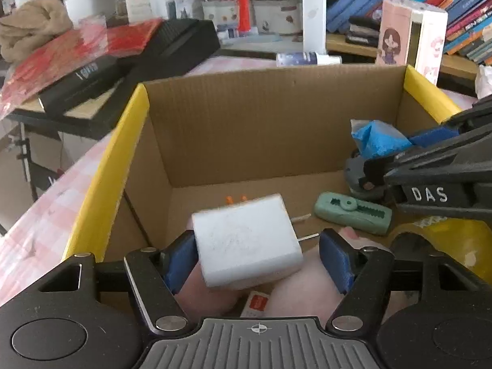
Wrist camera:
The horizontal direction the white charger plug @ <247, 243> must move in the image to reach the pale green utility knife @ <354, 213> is right.
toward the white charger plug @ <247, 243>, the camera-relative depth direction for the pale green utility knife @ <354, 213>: closer
